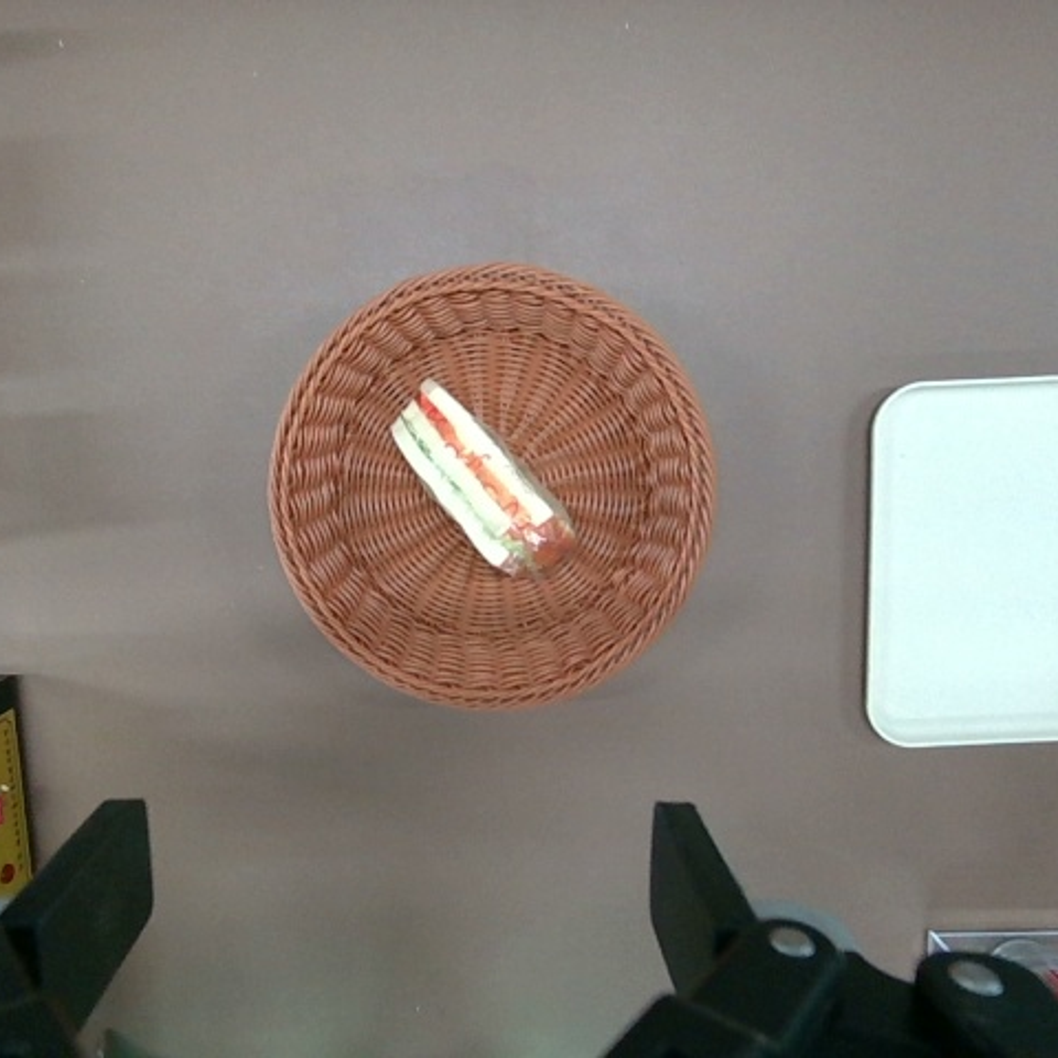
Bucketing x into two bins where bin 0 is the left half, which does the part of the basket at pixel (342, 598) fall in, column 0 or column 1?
column 0

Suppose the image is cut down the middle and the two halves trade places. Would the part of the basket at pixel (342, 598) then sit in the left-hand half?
no

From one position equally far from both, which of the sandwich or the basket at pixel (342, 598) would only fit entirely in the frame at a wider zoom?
the basket

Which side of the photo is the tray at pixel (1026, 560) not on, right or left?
left

